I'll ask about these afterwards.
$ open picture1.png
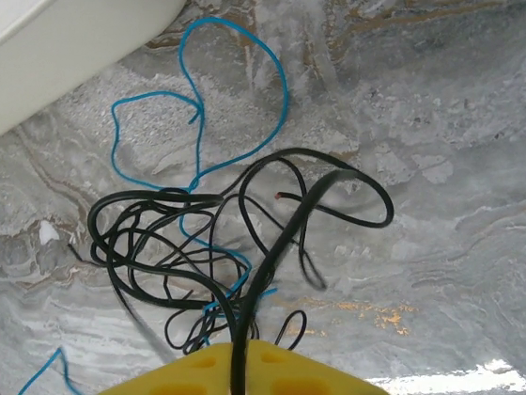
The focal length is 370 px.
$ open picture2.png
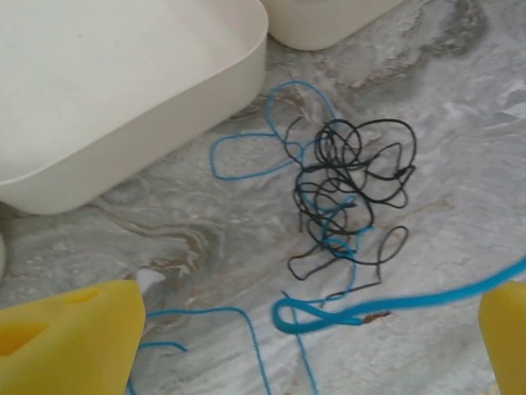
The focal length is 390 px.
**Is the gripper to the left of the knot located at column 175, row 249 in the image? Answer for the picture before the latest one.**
no

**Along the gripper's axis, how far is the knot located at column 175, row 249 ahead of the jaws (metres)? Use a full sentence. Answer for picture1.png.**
The axial distance from the jaws to the knot located at column 175, row 249 is 0.123 metres.

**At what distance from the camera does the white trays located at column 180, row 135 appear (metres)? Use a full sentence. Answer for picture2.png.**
The white trays located at column 180, row 135 appear at a camera distance of 0.319 metres.

